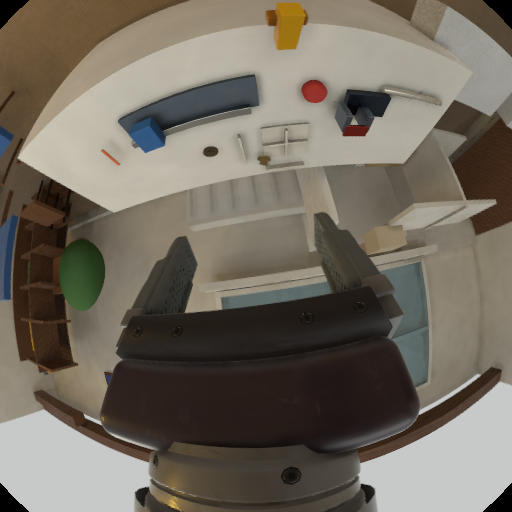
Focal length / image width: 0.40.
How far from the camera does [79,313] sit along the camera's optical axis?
1.989 meters

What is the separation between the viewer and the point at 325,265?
0.417 ft

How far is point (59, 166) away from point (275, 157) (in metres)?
0.740

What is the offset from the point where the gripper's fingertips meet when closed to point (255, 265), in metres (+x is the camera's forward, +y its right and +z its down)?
(1.696, -0.001, 0.097)

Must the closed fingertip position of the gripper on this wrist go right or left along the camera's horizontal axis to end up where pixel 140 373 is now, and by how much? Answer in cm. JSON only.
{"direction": "left", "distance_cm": 3.3}

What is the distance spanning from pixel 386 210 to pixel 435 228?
807mm

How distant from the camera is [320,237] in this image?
5.18 inches

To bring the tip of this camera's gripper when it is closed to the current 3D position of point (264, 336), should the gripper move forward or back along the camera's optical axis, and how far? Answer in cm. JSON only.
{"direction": "back", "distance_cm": 9.6}

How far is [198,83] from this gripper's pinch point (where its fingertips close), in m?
0.416

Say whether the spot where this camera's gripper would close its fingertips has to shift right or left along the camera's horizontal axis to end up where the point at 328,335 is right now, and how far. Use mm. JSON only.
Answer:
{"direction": "right", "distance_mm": 24}

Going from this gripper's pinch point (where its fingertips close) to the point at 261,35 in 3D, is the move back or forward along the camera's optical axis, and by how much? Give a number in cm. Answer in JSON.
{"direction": "forward", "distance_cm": 7.1}

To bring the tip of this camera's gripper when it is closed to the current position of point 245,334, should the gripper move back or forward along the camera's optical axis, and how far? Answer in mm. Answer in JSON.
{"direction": "back", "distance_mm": 94}

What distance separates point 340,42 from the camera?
228mm

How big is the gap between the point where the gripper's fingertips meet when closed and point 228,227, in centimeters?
182.5

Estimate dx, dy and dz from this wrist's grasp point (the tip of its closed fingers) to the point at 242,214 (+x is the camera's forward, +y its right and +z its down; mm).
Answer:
(1347, -96, -295)

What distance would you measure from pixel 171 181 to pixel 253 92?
1.495 ft

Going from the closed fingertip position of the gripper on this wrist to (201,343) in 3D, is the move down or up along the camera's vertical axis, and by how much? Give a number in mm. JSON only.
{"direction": "down", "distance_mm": 39}

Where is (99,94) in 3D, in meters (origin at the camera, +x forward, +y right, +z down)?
(0.256, -0.343, -0.354)

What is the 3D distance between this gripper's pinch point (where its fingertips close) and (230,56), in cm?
40.0

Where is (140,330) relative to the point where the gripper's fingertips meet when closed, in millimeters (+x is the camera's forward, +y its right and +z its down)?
(-88, -40, 40)
